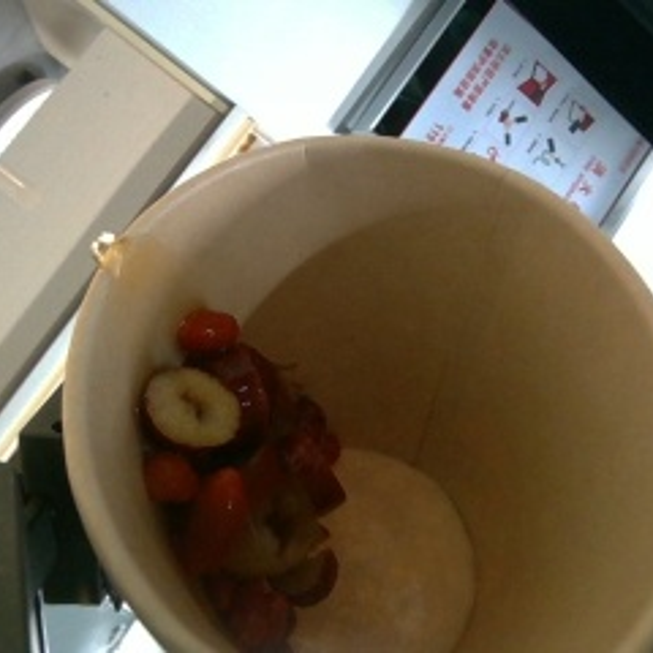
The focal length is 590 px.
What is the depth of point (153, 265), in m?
0.086
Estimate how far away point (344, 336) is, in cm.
13.4
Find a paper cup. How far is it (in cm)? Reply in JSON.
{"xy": [409, 276], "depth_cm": 11.7}
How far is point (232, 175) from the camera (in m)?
0.090
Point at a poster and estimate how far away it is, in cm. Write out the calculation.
Pixel: (515, 110)
Edge pixels: (449, 66), (619, 189)
Size in pixels = √((619 - 449)² + (189 - 66)²) = 210 px
Actual size ≈ 57.8 cm
Distance from the camera = focal length · actual size / size in pixels = 590 · 57.8 / 210 = 162.4 cm
